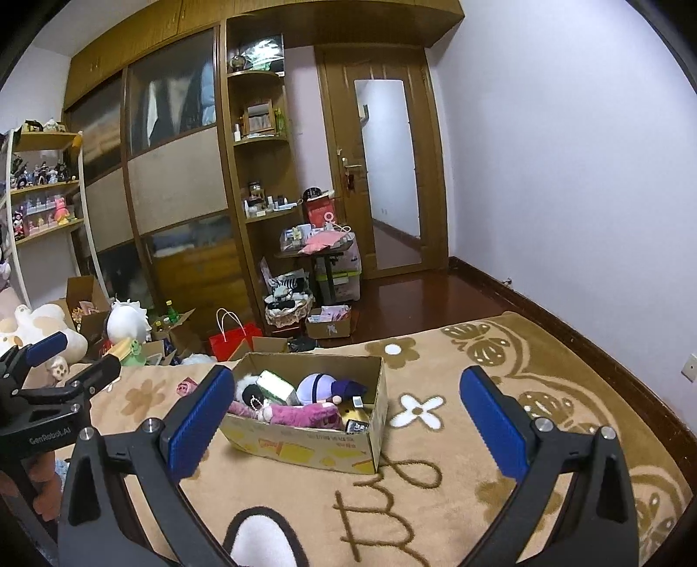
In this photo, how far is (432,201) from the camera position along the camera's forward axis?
202.3cm

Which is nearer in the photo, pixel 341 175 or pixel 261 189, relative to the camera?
pixel 261 189

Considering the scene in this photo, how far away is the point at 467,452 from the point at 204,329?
166.5 cm

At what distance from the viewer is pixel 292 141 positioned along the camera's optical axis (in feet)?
4.792

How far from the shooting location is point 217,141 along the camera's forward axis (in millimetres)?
1140

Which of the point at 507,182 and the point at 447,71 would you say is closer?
the point at 507,182

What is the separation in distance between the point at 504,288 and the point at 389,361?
140.7 cm

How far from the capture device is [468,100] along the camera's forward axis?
4.566 ft

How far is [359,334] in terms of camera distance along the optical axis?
58.85 inches

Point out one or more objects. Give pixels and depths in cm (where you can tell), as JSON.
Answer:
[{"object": "pink plush", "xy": [301, 415], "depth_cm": 30.5}, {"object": "purple-capped plush", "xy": [325, 386], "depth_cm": 37.3}, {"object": "small dark box", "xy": [357, 425]}]

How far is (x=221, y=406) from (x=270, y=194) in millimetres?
1615

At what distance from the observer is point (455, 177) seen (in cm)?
188.8

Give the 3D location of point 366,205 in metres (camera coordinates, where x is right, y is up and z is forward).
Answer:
(0.143, 0.637, 1.960)

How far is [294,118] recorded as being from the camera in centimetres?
164.5

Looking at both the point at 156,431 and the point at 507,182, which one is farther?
the point at 507,182

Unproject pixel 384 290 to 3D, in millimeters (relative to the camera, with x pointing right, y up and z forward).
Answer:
(275, -6, 2022)

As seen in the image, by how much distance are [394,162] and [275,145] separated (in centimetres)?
95.2

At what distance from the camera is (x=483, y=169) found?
1.508m
